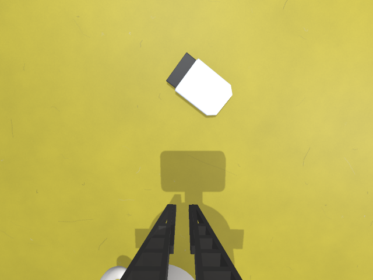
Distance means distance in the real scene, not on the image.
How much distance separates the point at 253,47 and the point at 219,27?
31 mm

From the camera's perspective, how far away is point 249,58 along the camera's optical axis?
0.182 m

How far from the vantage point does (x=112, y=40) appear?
17.8 centimetres

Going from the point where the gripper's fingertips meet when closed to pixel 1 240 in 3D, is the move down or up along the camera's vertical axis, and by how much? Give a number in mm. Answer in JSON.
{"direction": "down", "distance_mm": 55}

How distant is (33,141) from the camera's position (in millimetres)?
197

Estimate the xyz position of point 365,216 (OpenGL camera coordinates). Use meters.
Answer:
(0.171, -0.073, -0.216)

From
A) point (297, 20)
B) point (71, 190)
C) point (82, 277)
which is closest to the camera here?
point (297, 20)

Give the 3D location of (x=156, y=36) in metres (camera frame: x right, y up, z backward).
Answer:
(-0.024, 0.081, -0.178)

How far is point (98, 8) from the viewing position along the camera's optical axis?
0.173m

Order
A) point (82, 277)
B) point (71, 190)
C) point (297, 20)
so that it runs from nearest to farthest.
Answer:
point (297, 20), point (71, 190), point (82, 277)

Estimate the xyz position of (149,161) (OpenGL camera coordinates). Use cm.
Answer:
(-3.3, -2.0, -20.2)

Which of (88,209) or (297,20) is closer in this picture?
(297,20)

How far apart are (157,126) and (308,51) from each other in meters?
0.137

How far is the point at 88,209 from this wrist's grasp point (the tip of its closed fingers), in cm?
11.5

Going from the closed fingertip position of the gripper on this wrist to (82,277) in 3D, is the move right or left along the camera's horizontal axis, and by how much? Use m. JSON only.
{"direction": "left", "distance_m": 0.103}

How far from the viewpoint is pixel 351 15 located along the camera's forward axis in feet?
0.574

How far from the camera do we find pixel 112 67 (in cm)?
18.3

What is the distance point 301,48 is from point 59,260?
29.5cm

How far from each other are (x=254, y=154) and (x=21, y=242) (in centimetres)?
23.9

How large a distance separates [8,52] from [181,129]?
151 millimetres

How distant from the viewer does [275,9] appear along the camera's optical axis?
17.4cm

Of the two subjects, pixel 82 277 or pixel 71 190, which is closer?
pixel 71 190

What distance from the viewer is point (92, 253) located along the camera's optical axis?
0.733 ft

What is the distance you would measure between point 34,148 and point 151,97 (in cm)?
11.3

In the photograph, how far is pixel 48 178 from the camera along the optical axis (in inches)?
8.06

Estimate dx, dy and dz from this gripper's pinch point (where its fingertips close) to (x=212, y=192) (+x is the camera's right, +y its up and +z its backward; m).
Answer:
(0.027, -0.006, -0.066)
